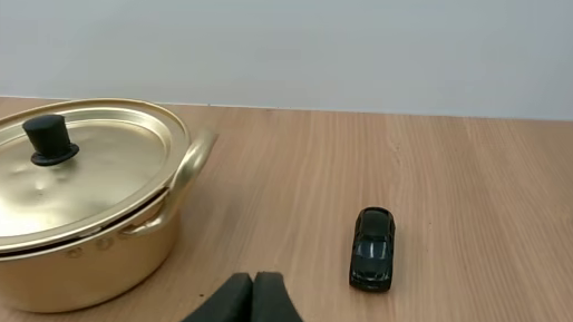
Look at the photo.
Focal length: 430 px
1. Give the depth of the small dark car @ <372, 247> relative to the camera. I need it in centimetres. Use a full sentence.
The camera sees the small dark car @ <372, 247> at a depth of 28.3cm.
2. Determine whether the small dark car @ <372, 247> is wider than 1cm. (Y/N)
Y.
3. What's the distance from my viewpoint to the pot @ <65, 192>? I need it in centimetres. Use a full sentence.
The range from the camera to the pot @ <65, 192> is 25.0cm.
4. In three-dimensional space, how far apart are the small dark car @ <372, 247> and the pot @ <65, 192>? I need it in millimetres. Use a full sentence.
The segment joining the small dark car @ <372, 247> and the pot @ <65, 192> has a length of 191mm.
